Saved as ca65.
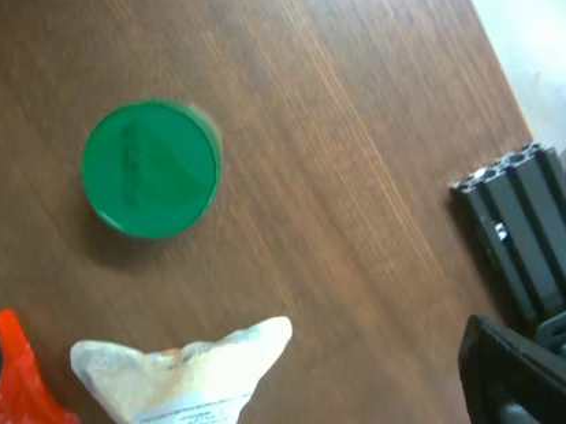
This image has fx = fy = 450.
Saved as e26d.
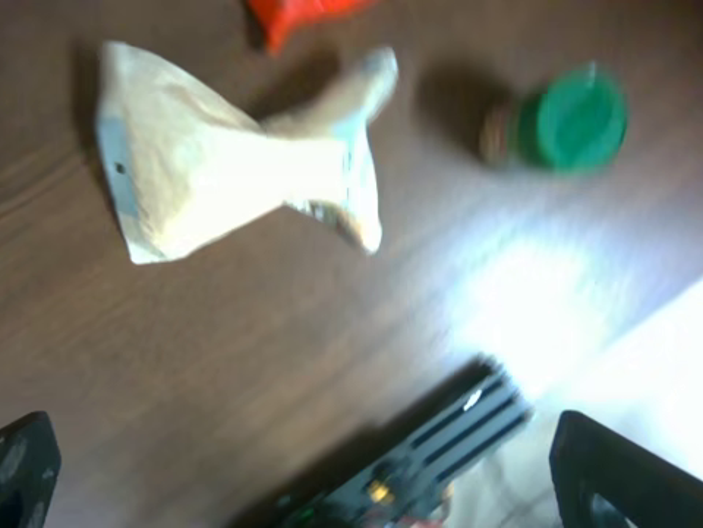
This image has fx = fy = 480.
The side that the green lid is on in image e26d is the right.
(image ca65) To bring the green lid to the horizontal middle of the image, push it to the right.
